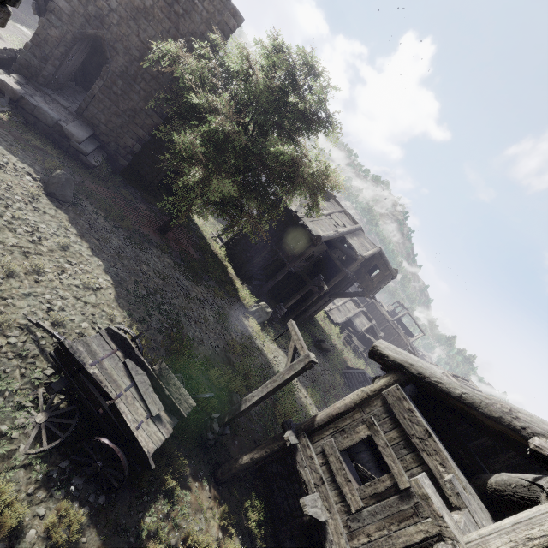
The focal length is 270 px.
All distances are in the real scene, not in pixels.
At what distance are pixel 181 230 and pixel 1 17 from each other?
1490 centimetres

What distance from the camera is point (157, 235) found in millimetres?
15281

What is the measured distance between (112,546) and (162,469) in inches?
68.4

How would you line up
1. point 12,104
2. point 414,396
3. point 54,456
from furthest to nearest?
point 12,104
point 414,396
point 54,456

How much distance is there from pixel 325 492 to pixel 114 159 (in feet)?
62.2

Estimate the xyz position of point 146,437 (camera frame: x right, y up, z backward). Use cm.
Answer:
(-285, -367, -613)

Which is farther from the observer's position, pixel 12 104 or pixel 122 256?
pixel 12 104

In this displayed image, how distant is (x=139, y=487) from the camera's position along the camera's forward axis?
5969 mm

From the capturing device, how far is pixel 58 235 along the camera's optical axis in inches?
360

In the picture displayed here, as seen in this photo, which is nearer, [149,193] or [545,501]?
[545,501]

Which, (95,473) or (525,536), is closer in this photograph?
(525,536)

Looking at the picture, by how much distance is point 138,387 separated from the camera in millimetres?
6598

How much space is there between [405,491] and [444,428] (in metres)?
2.50

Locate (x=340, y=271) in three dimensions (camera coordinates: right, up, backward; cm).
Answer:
(571, 26, -2358)

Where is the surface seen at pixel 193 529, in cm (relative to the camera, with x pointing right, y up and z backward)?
(-181, -578, -620)

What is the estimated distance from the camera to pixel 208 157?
401 inches

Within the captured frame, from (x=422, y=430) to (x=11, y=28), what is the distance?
34.0 m

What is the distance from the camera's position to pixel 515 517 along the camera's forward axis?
294 cm

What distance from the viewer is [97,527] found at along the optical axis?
4.98 metres

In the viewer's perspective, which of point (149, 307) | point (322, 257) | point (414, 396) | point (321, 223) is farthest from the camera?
point (322, 257)

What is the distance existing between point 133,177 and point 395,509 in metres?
20.1

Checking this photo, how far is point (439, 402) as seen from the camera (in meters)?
7.29

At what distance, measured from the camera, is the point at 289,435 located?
22.6ft
